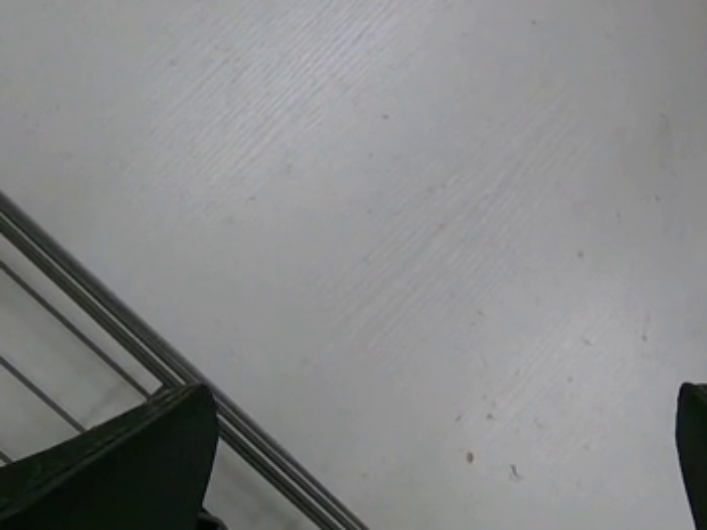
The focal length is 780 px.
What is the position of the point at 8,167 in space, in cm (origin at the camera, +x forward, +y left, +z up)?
(38.5, 15.6, 4.4)

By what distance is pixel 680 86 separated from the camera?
1.440ft

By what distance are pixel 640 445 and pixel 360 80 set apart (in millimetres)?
258

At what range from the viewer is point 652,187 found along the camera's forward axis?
1.426 ft

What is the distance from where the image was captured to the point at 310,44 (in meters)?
0.41

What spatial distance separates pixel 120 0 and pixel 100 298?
14.1 cm

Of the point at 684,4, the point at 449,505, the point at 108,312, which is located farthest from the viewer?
the point at 684,4

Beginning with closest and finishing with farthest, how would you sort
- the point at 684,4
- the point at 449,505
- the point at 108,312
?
the point at 108,312 → the point at 449,505 → the point at 684,4

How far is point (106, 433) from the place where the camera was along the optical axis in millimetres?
121

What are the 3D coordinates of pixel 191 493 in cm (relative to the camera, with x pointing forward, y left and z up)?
(13.9, 2.8, -4.0)

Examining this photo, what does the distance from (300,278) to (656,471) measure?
0.23 metres

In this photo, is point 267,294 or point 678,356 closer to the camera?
point 267,294

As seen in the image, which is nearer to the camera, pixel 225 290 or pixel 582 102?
pixel 225 290

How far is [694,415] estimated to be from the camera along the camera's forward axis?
4.98 inches

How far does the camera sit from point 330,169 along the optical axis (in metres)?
0.41

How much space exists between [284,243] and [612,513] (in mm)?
240

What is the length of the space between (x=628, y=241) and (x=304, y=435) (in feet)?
0.69

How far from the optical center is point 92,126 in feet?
1.28

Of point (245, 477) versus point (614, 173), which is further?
point (614, 173)

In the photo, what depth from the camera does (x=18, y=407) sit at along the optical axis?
38.1 centimetres

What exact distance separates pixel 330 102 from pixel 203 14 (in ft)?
0.24

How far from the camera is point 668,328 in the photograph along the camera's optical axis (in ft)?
1.43

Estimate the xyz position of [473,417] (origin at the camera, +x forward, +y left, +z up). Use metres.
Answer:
(0.415, -0.065, -0.083)
